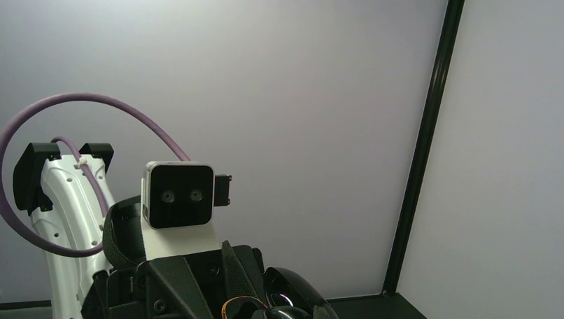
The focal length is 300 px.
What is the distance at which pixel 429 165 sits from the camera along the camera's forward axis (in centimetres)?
85.8

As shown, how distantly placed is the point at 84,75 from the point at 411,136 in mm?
814

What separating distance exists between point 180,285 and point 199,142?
0.565m

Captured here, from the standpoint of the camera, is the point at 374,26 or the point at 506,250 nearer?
the point at 506,250

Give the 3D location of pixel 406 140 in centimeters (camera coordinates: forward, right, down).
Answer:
(86.6, 35.8, -5.3)

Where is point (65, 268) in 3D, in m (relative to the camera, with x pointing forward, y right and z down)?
(0.381, -0.275, 0.139)

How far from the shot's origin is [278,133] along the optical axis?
2.431 ft

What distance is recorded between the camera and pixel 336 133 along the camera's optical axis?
0.790 metres

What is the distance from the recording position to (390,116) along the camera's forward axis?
2.723ft

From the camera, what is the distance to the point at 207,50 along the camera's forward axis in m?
0.649

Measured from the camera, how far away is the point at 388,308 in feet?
2.723

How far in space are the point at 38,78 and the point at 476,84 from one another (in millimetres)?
953

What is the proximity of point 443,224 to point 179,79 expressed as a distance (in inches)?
29.43

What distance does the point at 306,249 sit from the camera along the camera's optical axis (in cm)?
83.0

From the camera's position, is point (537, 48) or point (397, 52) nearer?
point (537, 48)

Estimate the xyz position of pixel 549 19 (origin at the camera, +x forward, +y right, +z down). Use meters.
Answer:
(0.592, 0.529, -0.277)

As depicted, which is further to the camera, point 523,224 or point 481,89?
point 481,89

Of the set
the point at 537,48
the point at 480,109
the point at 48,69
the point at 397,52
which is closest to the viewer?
the point at 48,69

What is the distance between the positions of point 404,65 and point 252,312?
2.681 feet

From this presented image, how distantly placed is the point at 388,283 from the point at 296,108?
24.59 inches

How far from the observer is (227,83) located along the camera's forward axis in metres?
0.678

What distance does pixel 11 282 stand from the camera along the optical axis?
2.039 ft

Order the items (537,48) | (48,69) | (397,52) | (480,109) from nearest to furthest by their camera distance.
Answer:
1. (48,69)
2. (537,48)
3. (480,109)
4. (397,52)
